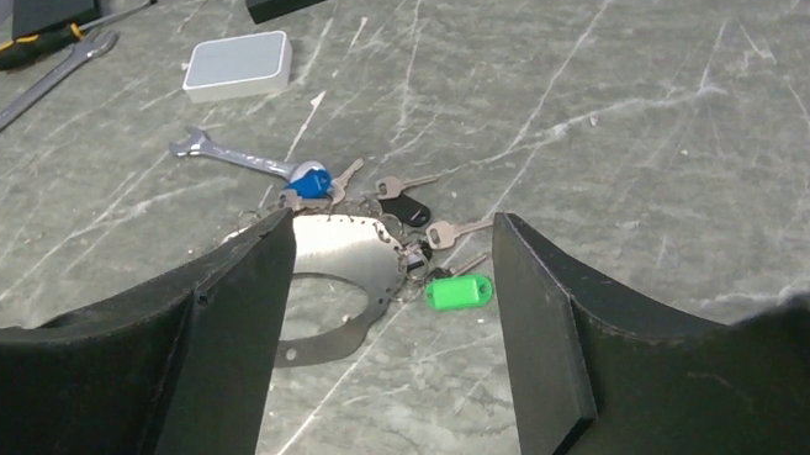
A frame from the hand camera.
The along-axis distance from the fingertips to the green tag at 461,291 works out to 93 millimeters.
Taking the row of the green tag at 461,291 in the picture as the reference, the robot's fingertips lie above it.
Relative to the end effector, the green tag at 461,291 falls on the right.
